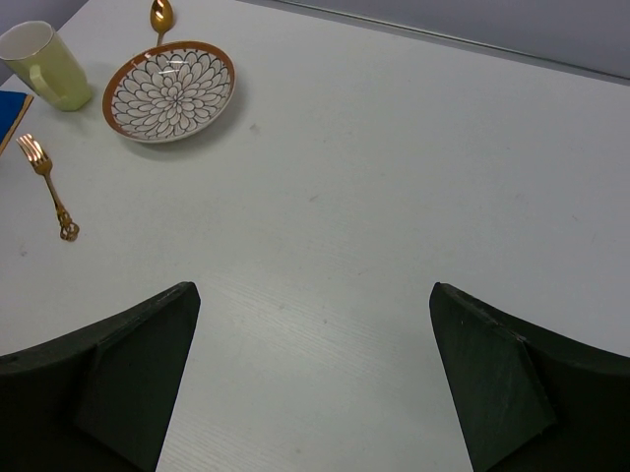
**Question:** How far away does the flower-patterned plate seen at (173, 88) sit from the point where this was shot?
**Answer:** Approx. 61.4 centimeters.

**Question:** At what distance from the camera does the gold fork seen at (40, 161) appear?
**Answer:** Approx. 58.0 centimeters.

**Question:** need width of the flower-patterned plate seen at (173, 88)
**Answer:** Approx. 20.2 centimeters.

